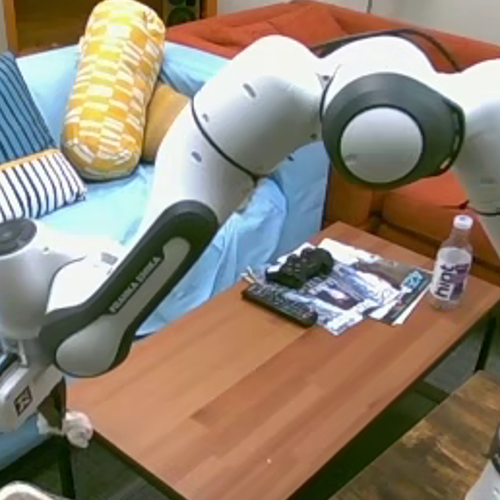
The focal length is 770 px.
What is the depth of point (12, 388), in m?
0.944
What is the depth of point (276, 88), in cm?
72.6
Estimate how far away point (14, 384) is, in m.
0.946
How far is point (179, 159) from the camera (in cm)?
77.0
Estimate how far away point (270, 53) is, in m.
0.725
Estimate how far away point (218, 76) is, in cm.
76.3
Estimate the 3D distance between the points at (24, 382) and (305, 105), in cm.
48.7
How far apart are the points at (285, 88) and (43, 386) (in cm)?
50.8
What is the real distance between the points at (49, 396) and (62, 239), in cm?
25.9
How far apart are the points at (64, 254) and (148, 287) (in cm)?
13.5
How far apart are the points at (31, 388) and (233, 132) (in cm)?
43.8
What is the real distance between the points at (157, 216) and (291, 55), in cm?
20.1
